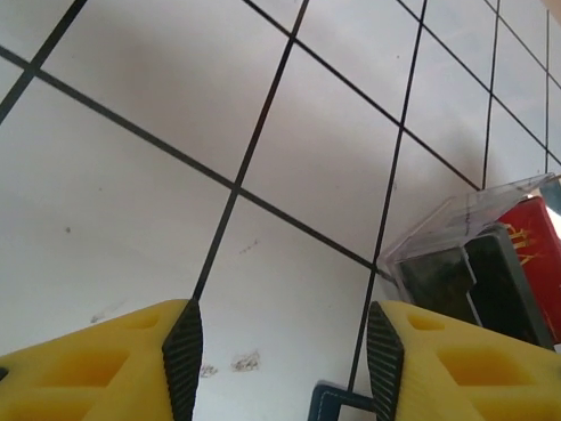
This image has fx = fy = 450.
Tell me whether the credit cards seen at (549, 274) is left or right of the end effector.
=> right
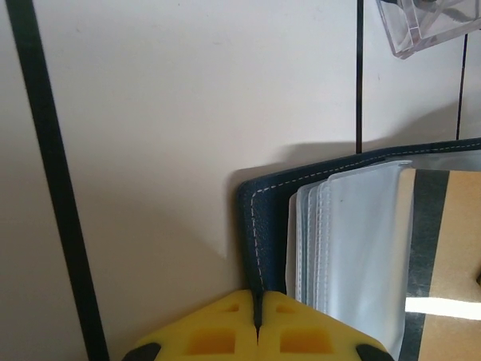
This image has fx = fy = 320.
Tell me whether the tan-gold credit card seen at (459, 255) is left or right of the end effector.
=> right
